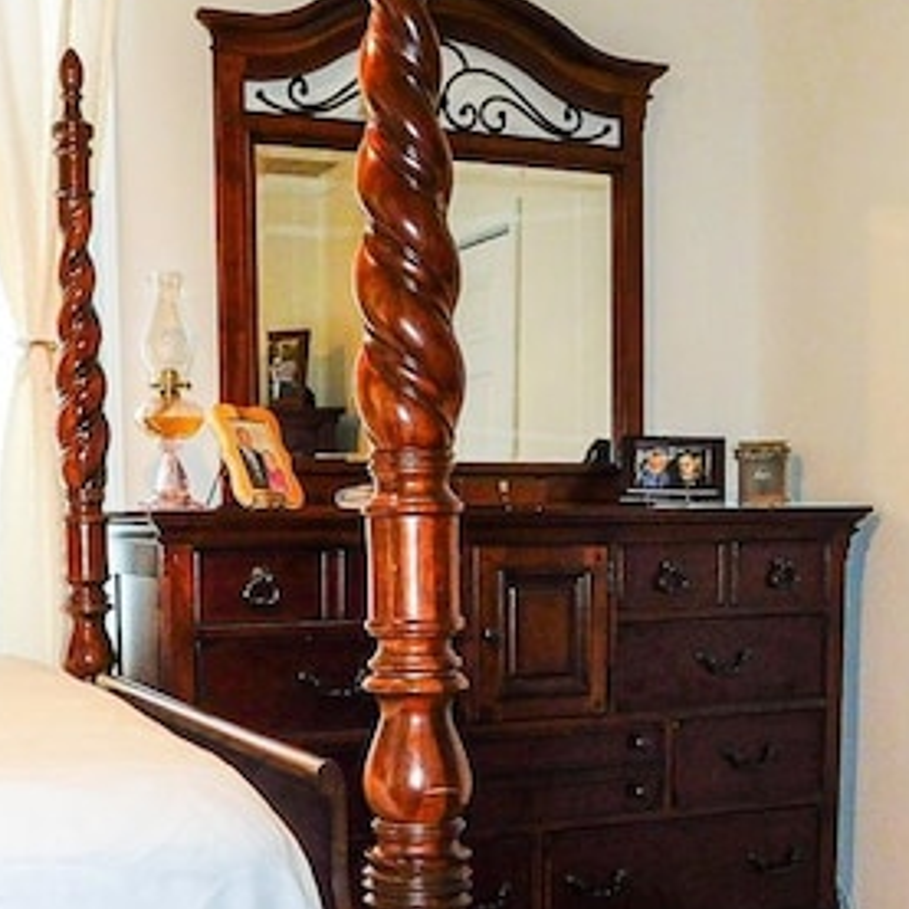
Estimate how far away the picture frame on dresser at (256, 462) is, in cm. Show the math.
Edges: (237, 405), (272, 509)
Actual size ≈ 23.4 cm
Size in pixels = √((272 − 237)² + (509 − 405)²) = 110 px
Focal length ≈ 1410 px
Distance from the camera = focal length × actual size / size in pixels = 1410 × 23.4 / 110 = 299.9 cm
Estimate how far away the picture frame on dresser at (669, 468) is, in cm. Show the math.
Edges: (623, 465), (727, 468)
Actual size ≈ 25.9 cm
Size in pixels = √((727 − 623)² + (468 − 465)²) = 104 px
Distance from the camera = focal length × actual size / size in pixels = 1410 × 25.9 / 104 = 351.1 cm
